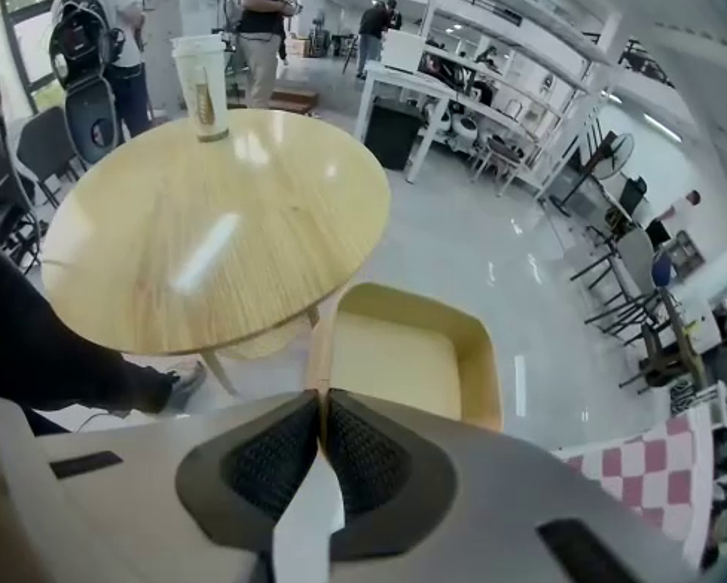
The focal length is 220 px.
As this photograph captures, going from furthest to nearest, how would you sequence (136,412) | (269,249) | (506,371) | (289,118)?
1. (506,371)
2. (136,412)
3. (289,118)
4. (269,249)

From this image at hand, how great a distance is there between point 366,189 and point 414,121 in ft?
5.220

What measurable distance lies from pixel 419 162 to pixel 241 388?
1.857 metres

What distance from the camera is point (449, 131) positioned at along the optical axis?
2.147 meters

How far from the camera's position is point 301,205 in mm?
281

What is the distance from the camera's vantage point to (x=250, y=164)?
302 millimetres

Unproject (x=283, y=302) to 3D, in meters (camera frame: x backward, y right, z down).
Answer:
(-0.210, -0.079, 0.012)

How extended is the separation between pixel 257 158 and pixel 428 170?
2.058 meters

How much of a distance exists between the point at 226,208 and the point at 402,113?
1.707m

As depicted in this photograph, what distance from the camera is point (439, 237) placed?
146.9 centimetres

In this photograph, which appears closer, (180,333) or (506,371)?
(180,333)

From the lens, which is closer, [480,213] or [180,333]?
[180,333]

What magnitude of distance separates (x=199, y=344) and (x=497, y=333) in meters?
1.388

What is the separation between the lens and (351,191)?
0.321 metres

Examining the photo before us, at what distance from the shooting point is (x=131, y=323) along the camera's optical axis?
147 millimetres

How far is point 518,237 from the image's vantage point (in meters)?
1.793

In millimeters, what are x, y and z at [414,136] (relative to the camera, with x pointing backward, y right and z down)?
(-1506, 428, -1184)

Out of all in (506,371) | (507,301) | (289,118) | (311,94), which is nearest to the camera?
(289,118)

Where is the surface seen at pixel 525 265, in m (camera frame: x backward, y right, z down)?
(-1.608, 1.284, -0.184)

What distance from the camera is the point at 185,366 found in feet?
2.262

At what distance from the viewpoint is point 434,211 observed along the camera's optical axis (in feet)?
5.293

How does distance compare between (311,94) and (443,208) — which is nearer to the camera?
(443,208)

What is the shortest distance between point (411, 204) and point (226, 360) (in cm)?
152.3
